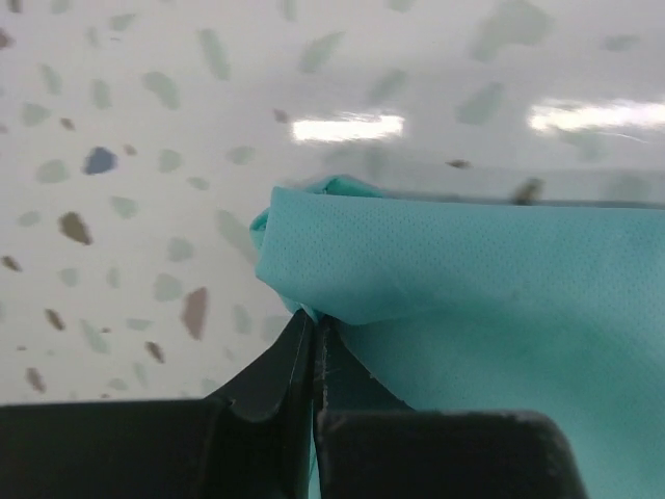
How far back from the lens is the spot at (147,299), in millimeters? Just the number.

191

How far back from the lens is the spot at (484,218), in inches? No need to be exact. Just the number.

5

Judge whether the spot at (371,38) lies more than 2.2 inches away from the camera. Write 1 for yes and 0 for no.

1

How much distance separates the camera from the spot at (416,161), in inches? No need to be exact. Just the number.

5

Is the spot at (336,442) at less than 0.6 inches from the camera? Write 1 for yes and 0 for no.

0

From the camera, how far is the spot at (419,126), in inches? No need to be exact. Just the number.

5

